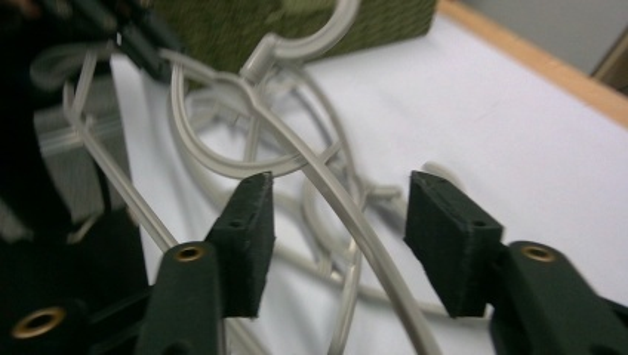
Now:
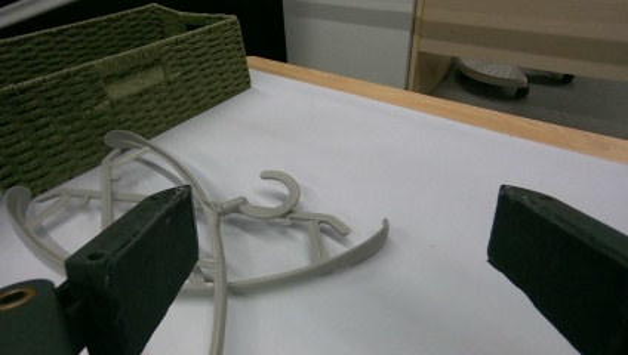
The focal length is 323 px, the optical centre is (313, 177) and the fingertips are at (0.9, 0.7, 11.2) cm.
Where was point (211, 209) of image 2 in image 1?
[358, 186]
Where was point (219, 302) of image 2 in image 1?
[347, 304]
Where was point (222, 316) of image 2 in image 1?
[349, 317]
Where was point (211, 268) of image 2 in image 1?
[345, 259]
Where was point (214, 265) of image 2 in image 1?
[349, 257]
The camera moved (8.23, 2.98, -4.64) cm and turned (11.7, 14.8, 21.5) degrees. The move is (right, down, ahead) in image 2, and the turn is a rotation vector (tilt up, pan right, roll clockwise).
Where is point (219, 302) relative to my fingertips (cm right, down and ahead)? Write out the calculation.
In image 1: (347, 304)
Lens distortion: small
Without the rotation = (347, 304) rotated by (-11.7, -14.8, -21.5) degrees = (326, 376)
Disparity in x = 326 - 219 = 107 px
Pixels from centre = 326 - 313 = 13 px
Depth = (focal length * move right - pixels from centre * move ahead) / disparity = (323 * 8.23 - 13 * (-4.64)) / 107 = (2658.29 - (-60.32)) / 107 = 2718.61 / 107 = 25.4 cm
Right of the camera = (x - centre x) * depth / focal length = (219 - 313) * 25.4 / 323 = -7.4 cm
Down from the camera = (y - centre y) * depth / focal length = (302 - 177) * 25.4 / 323 = 9.8 cm
Offset = (right, down, depth) - fingertips = (-7.4, 9.8, 25.4) - (0.9, 0.7, 11.2) = (-8.3, 9.1, 14.2) cm
Would the fingertips close on that exact spot? no
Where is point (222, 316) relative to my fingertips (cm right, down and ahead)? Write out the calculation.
In image 1: (349, 317)
Lens distortion: small
Without the rotation = (349, 317) rotated by (-11.7, -14.8, -21.5) degrees = (333, 389)
Disparity in x = 333 - 222 = 111 px
Pixels from centre = 333 - 313 = 20 px
Depth = (focal length * move right - pixels from centre * move ahead) / disparity = (323 * 8.23 - 20 * (-4.64)) / 111 = (2658.29 - (-92.8)) / 111 = 2751.09 / 111 = 24.8 cm
Right of the camera = (x - centre x) * depth / focal length = (222 - 313) * 24.8 / 323 = -7.0 cm
Down from the camera = (y - centre y) * depth / focal length = (316 - 177) * 24.8 / 323 = 10.7 cm
Offset = (right, down, depth) - fingertips = (-7.0, 10.7, 24.8) - (0.9, 0.7, 11.2) = (-7.9, 10.0, 13.6) cm
Would the fingertips close on that exact spot? no
